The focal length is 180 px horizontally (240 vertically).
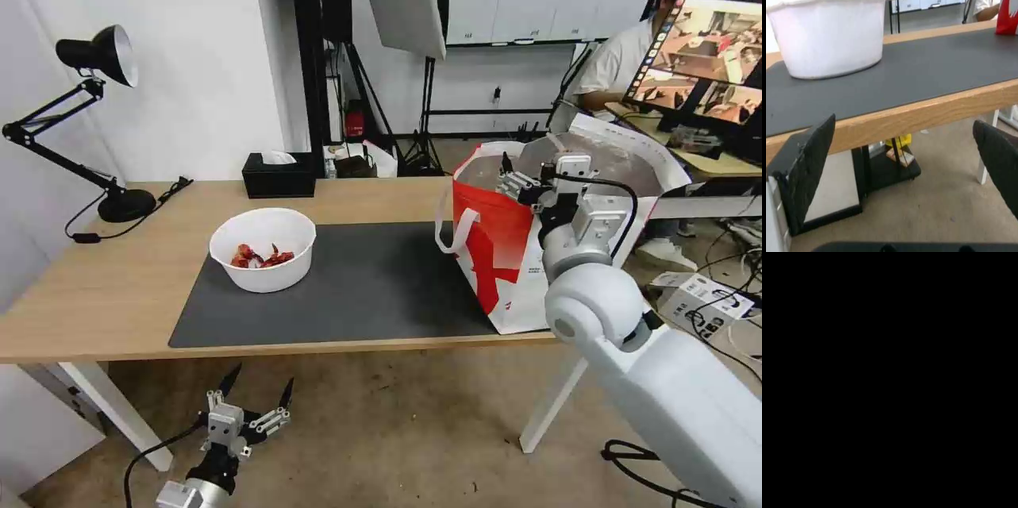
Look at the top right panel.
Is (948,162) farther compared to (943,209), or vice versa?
(948,162)

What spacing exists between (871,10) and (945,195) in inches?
40.33

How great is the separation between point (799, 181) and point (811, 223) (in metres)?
1.11

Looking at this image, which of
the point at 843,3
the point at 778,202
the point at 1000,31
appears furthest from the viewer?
the point at 1000,31

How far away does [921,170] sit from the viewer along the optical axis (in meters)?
1.31

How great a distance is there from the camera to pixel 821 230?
1.03 m

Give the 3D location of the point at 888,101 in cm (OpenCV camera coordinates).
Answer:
(-0.4, -2.3, 22.2)

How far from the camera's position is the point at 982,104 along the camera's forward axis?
0.24 meters

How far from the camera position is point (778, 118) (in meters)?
0.21

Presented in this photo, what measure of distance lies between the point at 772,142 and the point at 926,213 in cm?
99.9

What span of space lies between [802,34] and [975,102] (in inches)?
10.39

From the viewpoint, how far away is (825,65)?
0.978 feet

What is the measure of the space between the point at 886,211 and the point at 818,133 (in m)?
1.05

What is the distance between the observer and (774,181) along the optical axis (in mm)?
74

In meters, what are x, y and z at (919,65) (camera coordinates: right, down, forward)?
(0.050, -0.084, 0.333)

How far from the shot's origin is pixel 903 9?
269.3 cm

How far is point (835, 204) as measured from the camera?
105.4 cm

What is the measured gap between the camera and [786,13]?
0.26 m

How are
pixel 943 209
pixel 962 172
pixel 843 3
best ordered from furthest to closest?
pixel 962 172 → pixel 943 209 → pixel 843 3

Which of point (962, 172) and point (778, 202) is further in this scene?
point (962, 172)

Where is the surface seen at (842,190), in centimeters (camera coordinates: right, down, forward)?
(-28.8, 28.6, 103.9)

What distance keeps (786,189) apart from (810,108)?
16.2 cm

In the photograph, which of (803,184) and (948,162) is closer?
(803,184)
